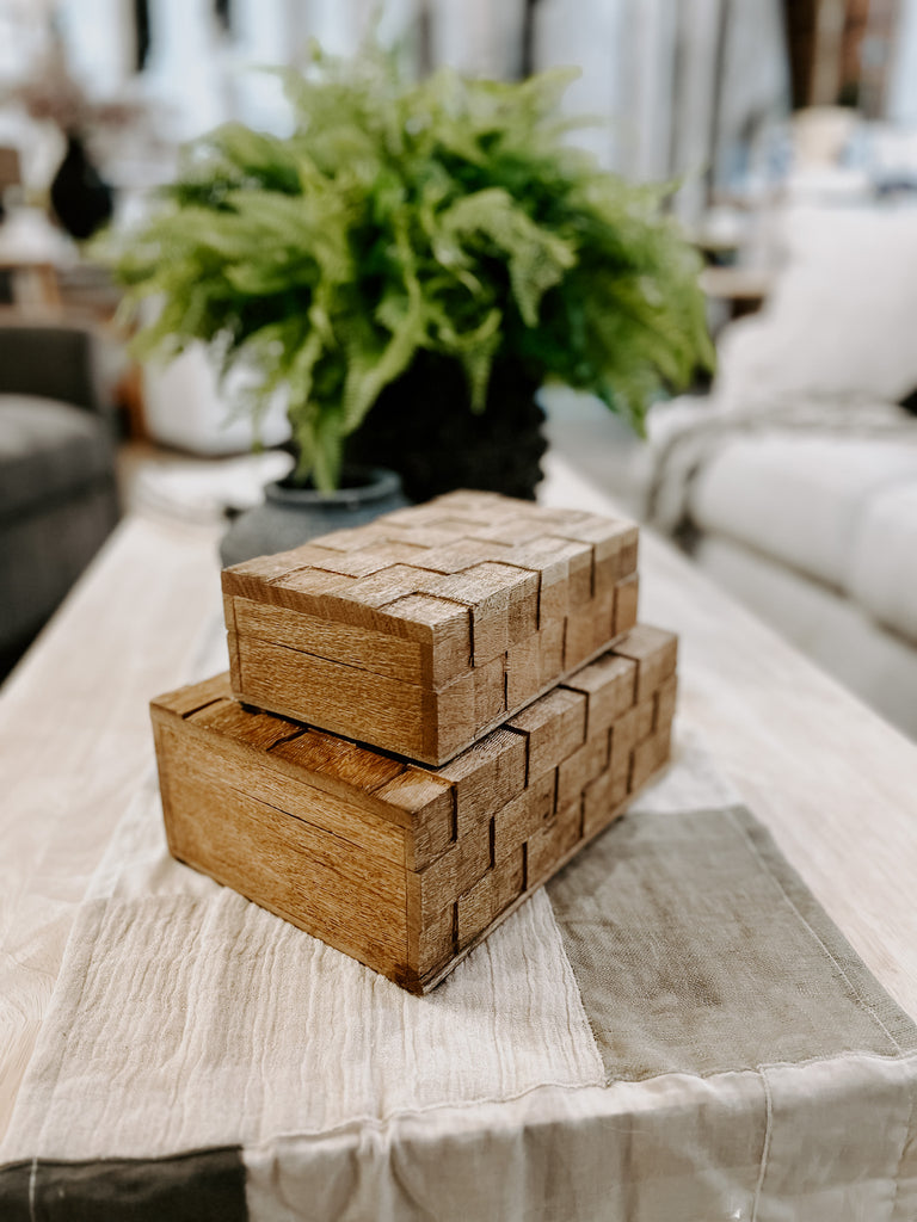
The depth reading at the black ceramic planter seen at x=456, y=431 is 40.4 inches.
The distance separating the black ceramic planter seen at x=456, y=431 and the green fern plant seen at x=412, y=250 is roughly 7.3 inches.
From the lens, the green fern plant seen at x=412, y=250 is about 35.1 inches away.
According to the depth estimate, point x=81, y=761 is 33.3 inches from the camera.
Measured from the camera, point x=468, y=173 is 36.9 inches away.
